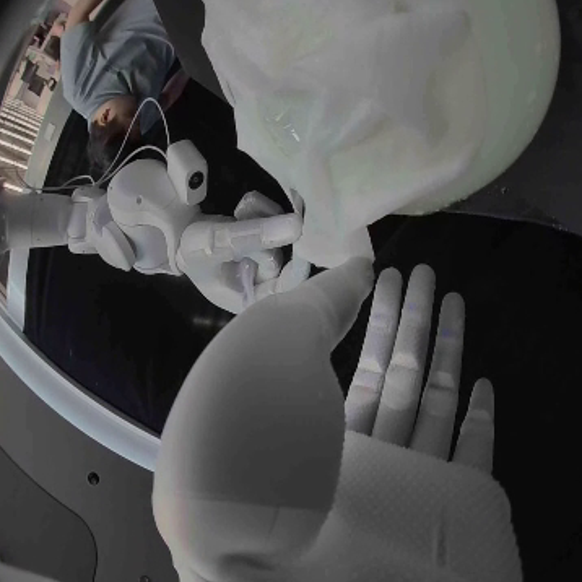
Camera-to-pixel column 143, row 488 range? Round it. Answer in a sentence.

I'd say 93 centimeters.

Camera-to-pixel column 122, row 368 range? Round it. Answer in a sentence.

I'd say 110 centimeters.

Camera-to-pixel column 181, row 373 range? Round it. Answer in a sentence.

I'd say 119 centimeters.

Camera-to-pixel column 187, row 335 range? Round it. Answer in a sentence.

I'd say 115 centimeters.

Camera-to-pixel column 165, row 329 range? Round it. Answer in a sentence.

I'd say 111 centimeters.

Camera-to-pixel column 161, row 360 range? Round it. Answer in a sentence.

I'd say 115 centimeters.

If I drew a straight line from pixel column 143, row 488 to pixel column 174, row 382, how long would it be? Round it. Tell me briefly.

Looks like 56 centimeters.

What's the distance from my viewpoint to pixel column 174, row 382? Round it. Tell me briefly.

Looks like 120 centimeters.

